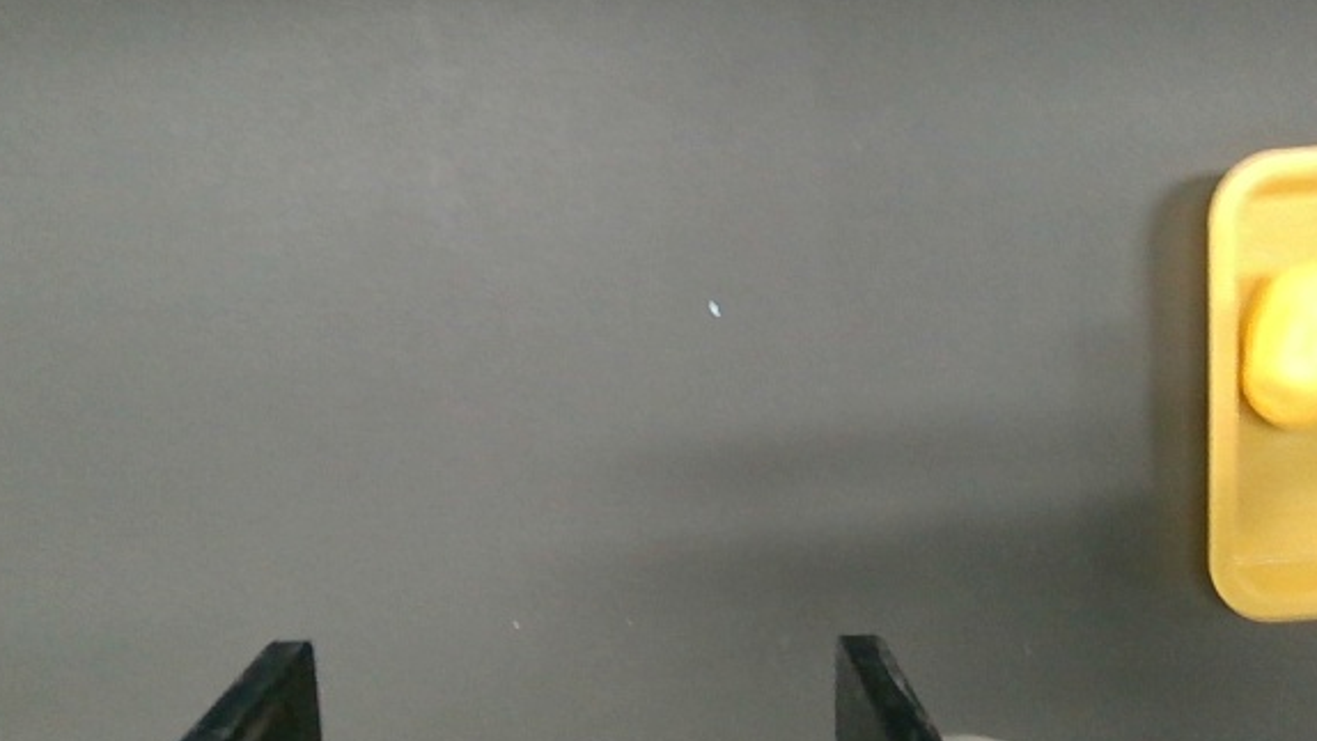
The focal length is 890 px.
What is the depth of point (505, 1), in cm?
49.0
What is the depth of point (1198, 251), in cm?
50.8
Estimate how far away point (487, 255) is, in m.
0.51
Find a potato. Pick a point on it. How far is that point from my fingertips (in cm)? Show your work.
Where the fingertips would meet: pixel (580, 697), depth: about 16.4 cm
Potato: pixel (1299, 342), depth: about 46.8 cm
Forward = object depth - fingertip depth = 46.8 - 16.4 = 30.4 cm
Right of the fingertips: about 36.3 cm
Down from the fingertips: about -7.2 cm
Distance = sqrt(forward^2 + right^2 + down^2) = sqrt(30.4^2 + 36.3^2 + (-7.2)^2) = 47.9 cm
